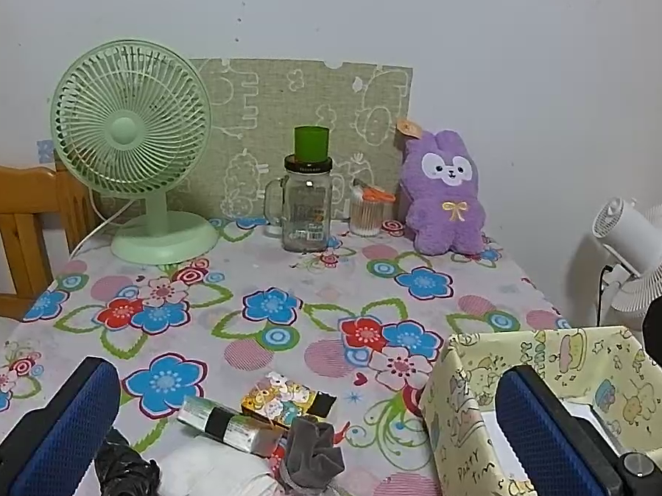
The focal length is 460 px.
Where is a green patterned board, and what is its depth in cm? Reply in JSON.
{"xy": [253, 122], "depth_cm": 76.4}
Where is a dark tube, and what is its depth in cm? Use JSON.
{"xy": [222, 422], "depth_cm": 32.3}
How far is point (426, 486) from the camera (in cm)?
31.8
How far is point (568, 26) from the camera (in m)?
0.714
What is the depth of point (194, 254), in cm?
67.9
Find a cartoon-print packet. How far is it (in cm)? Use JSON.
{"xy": [288, 399], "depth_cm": 38.6}
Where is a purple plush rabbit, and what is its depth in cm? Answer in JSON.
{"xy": [442, 193], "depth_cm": 70.7}
